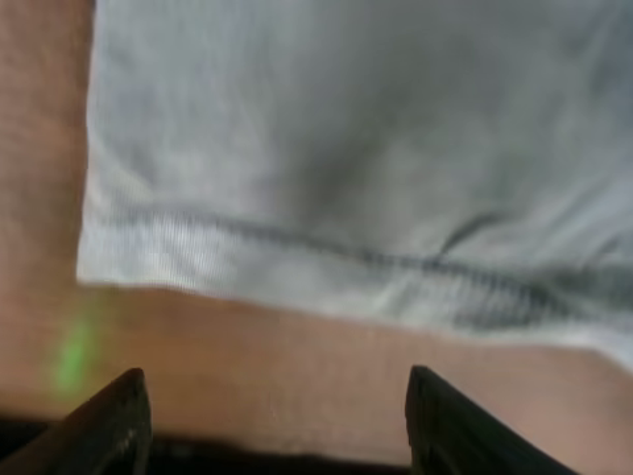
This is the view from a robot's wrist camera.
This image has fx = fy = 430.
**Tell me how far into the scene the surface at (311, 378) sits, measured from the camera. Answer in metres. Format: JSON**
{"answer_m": 0.138}

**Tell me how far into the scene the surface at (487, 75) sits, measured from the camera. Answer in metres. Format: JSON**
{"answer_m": 0.066}

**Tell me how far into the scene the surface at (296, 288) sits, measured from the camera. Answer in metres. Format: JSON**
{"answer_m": 0.102}

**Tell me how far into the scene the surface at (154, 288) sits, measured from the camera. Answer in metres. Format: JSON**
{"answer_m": 0.098}

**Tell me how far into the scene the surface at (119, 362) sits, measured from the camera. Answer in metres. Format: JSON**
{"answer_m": 0.123}

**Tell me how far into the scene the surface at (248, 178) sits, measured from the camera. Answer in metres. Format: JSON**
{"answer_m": 0.076}

